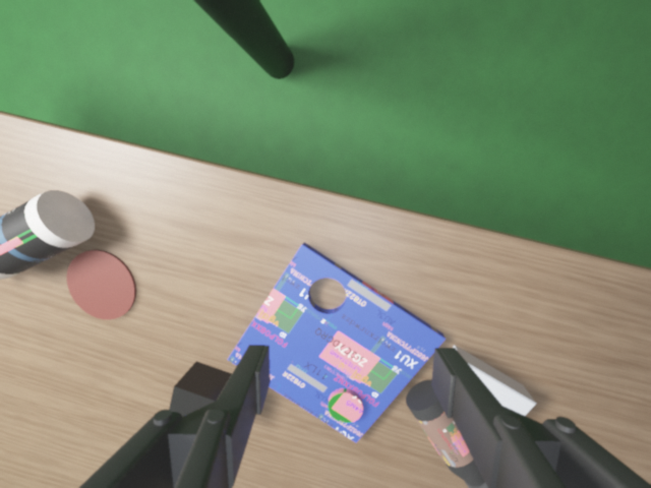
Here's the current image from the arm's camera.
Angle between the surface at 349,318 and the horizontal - 0 degrees
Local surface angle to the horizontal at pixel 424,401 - 90 degrees
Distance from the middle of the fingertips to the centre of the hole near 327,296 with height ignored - 0.063 meters
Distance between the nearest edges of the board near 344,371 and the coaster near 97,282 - 0.135 meters
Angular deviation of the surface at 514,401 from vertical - 90 degrees
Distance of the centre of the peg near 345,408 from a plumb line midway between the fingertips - 0.186 meters
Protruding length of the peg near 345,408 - 0.008 meters
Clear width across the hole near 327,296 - 0.042 meters
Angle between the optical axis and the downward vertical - 14 degrees
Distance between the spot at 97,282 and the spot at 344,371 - 0.315 meters
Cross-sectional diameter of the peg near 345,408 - 0.040 meters
